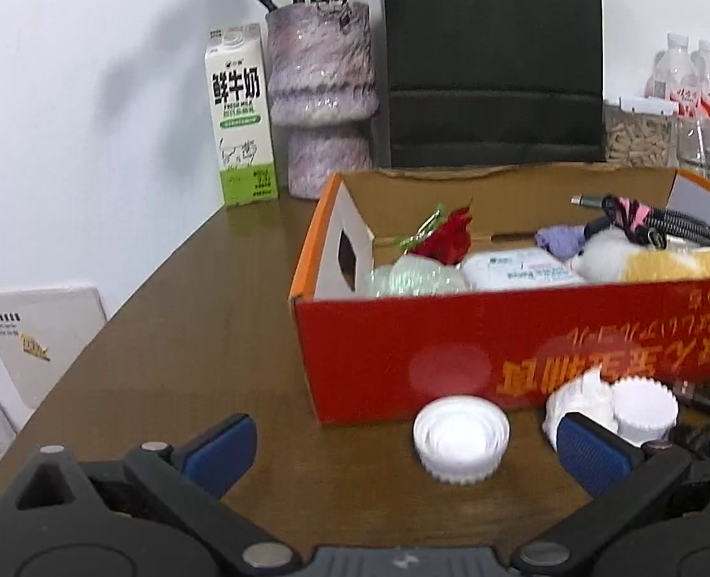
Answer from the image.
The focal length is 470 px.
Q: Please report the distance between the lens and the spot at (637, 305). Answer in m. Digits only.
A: 0.184
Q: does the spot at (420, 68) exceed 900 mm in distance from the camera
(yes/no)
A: no
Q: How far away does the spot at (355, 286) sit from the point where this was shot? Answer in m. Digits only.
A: 0.296
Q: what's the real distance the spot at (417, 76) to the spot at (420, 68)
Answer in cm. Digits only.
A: 1.1
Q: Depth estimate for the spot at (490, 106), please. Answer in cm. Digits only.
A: 50.4
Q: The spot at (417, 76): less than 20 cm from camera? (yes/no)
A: no
